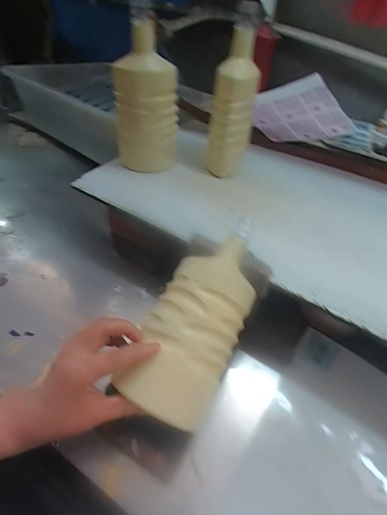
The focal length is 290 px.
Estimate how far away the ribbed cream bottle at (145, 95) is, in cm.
51.1
